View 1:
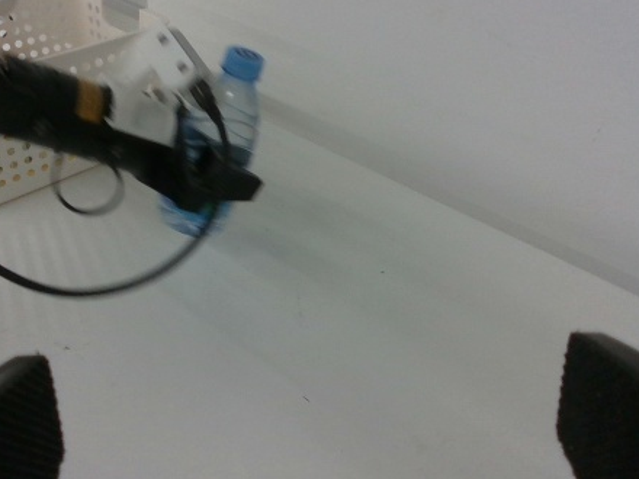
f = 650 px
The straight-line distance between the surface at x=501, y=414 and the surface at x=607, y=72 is 32.1 cm.
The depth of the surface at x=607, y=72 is 60.6 cm.
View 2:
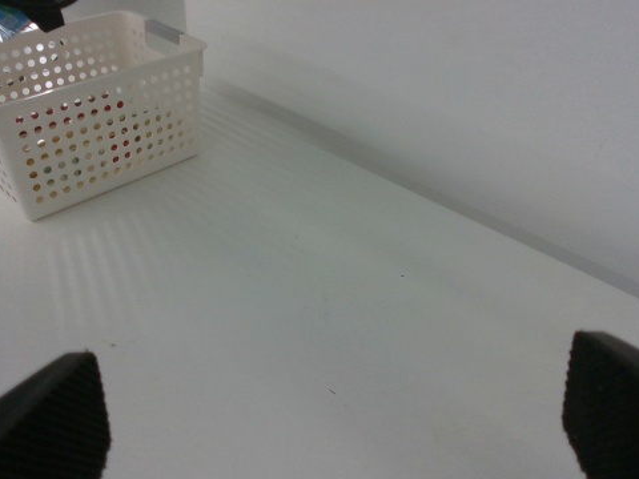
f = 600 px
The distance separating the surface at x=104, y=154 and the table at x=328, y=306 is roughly 32.2 cm.
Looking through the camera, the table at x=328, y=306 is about 57.5 cm away.
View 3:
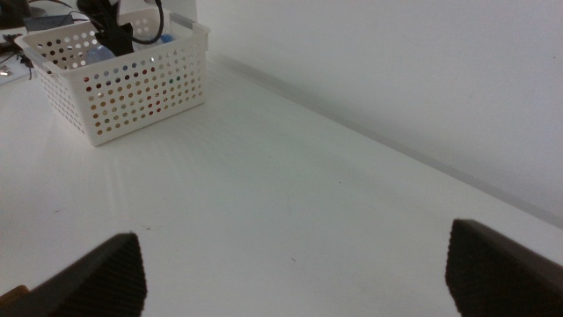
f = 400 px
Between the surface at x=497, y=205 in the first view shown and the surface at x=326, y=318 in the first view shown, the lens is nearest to the surface at x=326, y=318 in the first view shown.
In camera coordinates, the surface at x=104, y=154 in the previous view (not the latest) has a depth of 68.6 cm.
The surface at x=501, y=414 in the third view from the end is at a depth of 50.9 cm.
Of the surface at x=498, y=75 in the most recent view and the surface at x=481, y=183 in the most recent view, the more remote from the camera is the surface at x=481, y=183 in the most recent view.
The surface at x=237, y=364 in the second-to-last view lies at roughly 51.0 cm from the camera.
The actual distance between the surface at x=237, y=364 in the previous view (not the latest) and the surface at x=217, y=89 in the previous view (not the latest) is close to 57.8 cm.
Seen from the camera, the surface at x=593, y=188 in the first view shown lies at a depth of 66.1 cm.
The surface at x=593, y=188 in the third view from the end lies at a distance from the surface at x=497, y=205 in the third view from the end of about 10.5 cm.
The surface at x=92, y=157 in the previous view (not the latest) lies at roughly 67.5 cm from the camera.
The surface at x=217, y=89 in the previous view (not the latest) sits 96.3 cm from the camera.
